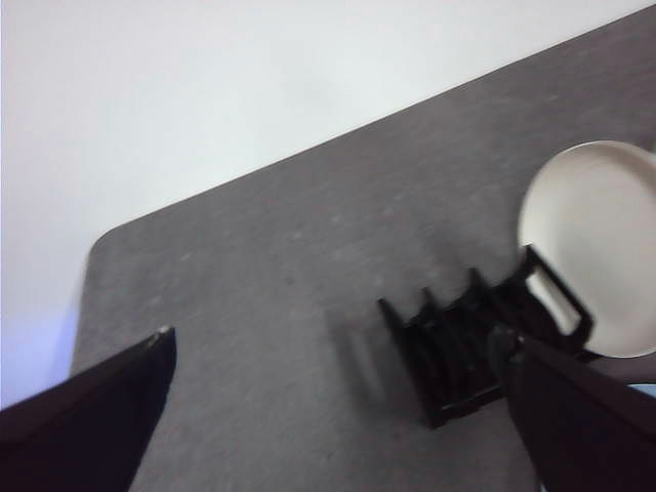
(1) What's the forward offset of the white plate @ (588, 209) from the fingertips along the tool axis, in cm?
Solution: approx. 34.2 cm
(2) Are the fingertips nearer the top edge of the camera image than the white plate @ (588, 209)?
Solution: no
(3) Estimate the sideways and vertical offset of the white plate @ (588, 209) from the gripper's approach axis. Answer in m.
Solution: 0.256 m to the right and 0.059 m down
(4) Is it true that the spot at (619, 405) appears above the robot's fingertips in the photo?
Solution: no
